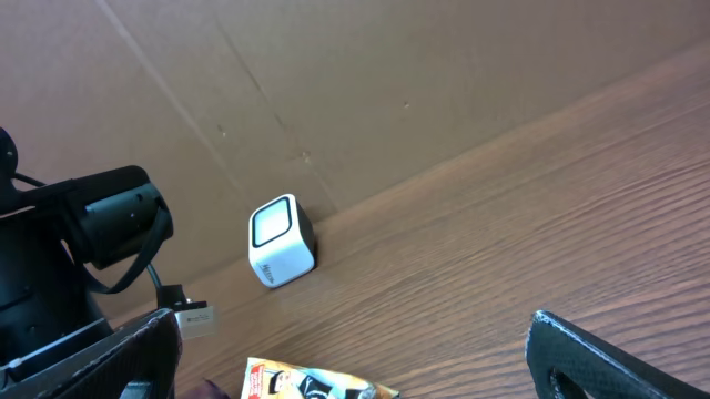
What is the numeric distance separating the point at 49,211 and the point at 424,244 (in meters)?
0.36

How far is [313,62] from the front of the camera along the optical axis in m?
0.56

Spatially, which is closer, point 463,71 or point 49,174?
point 463,71

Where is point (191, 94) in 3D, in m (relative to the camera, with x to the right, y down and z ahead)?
(-0.267, -0.173, 0.597)

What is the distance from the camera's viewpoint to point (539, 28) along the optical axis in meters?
0.52

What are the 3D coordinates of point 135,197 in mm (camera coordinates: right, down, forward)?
(-167, 0, 277)

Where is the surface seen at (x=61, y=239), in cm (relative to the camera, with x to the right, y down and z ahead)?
(-20.9, 3.0, 25.6)

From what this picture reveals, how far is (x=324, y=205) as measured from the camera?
0.67m

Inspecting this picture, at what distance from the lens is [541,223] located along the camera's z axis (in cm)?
37.1

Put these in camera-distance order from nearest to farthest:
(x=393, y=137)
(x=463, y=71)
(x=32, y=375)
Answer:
(x=32, y=375) < (x=463, y=71) < (x=393, y=137)

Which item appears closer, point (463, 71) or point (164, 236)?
point (164, 236)

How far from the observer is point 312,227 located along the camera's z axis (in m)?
0.62

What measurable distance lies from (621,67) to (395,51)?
34.3 centimetres

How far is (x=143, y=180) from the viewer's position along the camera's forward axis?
288 mm

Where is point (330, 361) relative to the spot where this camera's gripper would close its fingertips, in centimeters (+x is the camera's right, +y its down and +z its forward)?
(-2.2, 13.0, 26.6)

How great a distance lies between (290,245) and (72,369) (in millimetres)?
455

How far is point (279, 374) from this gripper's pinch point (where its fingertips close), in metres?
0.23

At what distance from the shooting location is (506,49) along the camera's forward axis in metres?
0.54

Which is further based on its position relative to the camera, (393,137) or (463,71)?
(393,137)

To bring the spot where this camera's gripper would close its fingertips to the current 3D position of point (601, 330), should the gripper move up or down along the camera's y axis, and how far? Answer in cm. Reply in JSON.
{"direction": "down", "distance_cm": 5.9}

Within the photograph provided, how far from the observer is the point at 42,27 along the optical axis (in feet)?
1.84

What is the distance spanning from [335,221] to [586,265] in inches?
16.11

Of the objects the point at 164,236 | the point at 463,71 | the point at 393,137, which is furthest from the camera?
the point at 393,137

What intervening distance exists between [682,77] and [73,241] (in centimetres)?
68.7

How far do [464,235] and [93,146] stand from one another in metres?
0.66

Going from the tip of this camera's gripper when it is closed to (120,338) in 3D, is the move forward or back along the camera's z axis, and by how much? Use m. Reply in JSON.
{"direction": "back", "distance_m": 0.020}

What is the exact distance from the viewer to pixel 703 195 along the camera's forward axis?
301 mm
